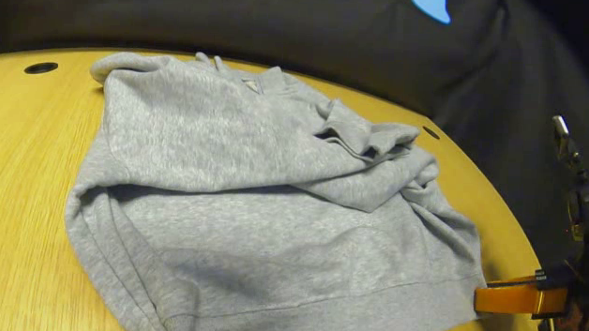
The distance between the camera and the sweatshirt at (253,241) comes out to 181 millimeters.
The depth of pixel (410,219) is 268 millimeters.
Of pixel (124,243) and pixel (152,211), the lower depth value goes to pixel (124,243).
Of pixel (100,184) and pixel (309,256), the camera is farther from pixel (309,256).
